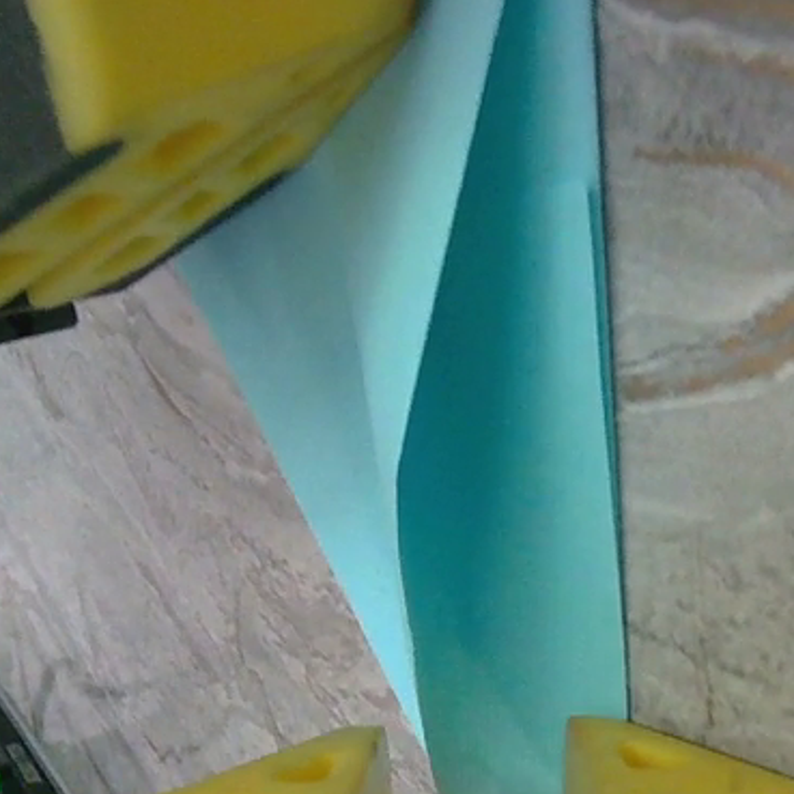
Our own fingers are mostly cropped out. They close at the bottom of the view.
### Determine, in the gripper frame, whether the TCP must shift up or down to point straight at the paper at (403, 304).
Up.

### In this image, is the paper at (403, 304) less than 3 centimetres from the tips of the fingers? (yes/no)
No.

